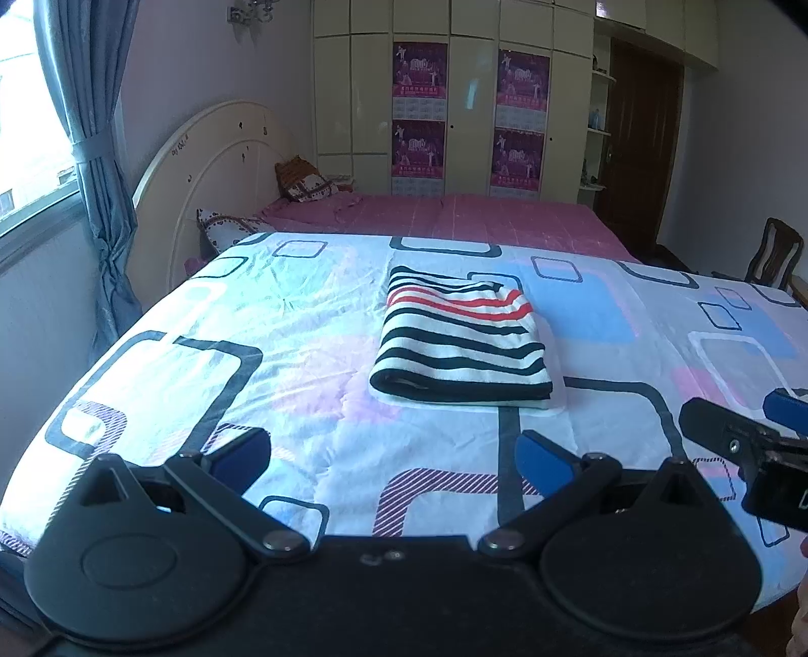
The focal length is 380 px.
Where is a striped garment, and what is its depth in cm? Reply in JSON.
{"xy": [458, 340], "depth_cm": 45.7}
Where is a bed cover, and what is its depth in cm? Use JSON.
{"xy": [270, 338], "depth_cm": 52.1}
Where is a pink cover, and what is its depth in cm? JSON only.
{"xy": [554, 227], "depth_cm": 171.8}
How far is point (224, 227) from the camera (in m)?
1.28
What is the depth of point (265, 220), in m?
1.66
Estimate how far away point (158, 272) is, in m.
1.07
